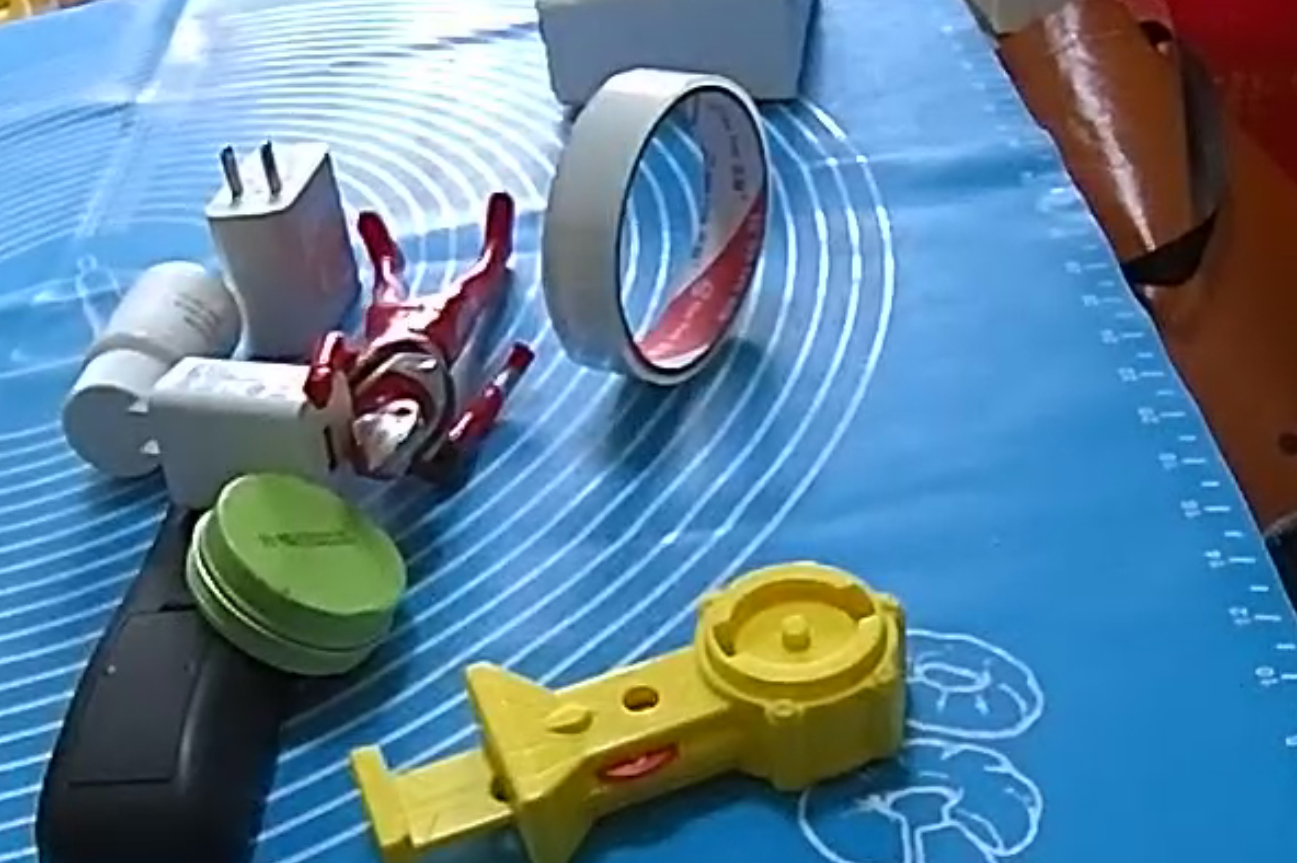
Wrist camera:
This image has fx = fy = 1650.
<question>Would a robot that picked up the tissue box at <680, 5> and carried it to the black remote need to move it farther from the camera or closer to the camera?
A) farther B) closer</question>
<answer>B)</answer>
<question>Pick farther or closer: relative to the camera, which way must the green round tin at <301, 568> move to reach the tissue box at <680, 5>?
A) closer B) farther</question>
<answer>B)</answer>
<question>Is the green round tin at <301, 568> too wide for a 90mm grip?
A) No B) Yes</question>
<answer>A)</answer>
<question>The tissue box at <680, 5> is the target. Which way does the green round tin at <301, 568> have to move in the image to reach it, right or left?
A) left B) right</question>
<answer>B)</answer>
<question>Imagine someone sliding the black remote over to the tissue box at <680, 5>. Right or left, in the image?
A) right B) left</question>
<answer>A)</answer>
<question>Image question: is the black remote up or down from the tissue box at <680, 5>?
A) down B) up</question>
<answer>A)</answer>
